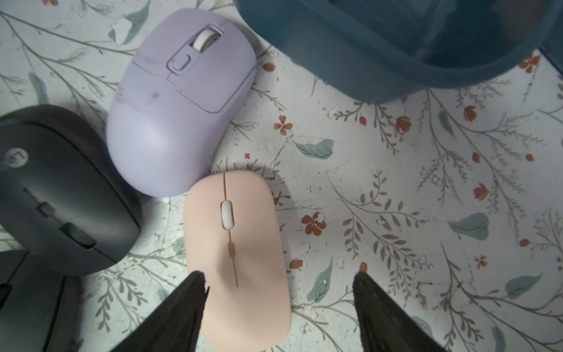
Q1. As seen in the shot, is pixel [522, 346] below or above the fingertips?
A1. Below.

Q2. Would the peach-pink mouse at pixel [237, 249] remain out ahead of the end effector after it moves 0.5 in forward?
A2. Yes.

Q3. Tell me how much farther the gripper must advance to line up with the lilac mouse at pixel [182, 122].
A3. 3.8 cm.

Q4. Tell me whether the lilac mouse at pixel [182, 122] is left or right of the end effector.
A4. Left.

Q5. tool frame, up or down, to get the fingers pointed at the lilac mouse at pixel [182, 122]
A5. Up.

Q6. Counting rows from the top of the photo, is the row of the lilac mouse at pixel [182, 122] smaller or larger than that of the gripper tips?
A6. Smaller.

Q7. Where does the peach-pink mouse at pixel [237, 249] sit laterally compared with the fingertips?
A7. Left: 2.6 cm.

